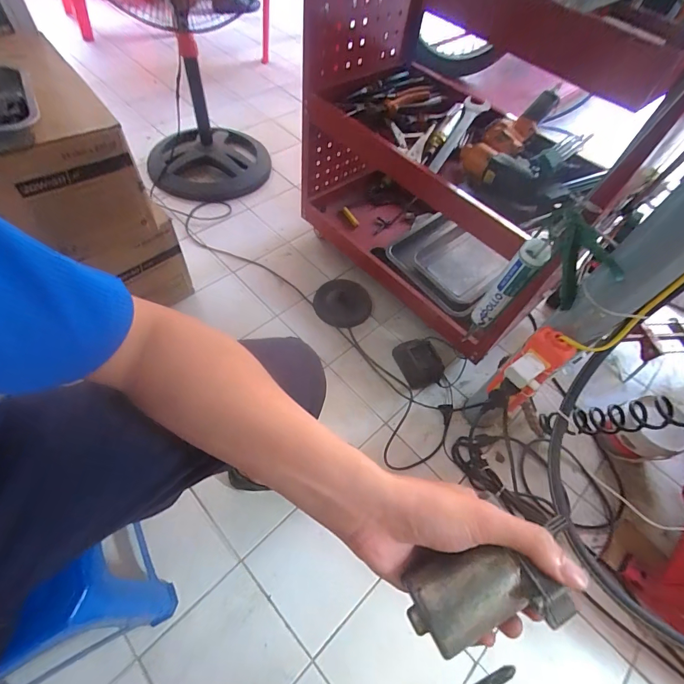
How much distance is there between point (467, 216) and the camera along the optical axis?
2.342ft

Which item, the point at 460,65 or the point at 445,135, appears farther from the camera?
the point at 460,65

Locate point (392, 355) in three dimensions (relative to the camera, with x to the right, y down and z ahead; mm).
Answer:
(127, 35, 935)

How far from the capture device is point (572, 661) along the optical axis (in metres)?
0.642

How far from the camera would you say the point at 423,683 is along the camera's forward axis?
2.005 ft

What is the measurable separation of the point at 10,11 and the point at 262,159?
25.78 inches

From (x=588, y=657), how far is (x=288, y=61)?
75.51 inches

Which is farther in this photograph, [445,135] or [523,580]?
[445,135]

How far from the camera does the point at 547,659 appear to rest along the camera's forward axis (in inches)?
24.97

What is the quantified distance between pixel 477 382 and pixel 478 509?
0.761 meters

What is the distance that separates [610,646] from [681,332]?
70.9 cm

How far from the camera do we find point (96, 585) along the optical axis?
46.6 centimetres

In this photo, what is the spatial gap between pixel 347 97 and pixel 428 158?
0.242 metres

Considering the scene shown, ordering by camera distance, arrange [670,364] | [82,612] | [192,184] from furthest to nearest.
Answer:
[192,184] → [670,364] → [82,612]

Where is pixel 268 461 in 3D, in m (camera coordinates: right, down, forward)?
(-0.053, 0.087, 0.271)

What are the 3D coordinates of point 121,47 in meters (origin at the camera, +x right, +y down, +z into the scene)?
(-0.849, -1.137, 1.446)

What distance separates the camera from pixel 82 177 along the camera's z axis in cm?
59.4

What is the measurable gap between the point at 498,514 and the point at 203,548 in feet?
2.102

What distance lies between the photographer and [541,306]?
101.6 cm

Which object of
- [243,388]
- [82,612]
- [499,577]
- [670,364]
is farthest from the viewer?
[670,364]

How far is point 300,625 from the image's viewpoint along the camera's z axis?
0.648 meters

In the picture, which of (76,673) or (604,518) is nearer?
(76,673)

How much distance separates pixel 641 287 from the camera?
465 millimetres
